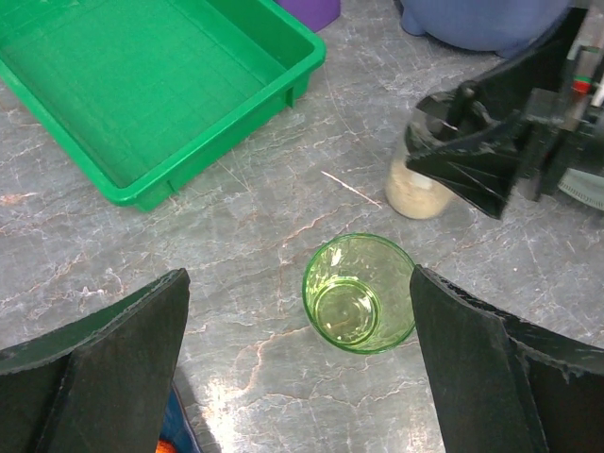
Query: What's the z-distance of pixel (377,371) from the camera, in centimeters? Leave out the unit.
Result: 34.2
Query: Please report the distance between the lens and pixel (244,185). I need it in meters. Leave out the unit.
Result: 0.400
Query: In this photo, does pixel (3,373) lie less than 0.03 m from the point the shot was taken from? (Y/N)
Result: N
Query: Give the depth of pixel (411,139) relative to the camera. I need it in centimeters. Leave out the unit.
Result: 30.8
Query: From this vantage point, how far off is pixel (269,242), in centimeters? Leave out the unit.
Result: 38.0
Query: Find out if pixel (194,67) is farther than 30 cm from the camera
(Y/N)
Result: Y
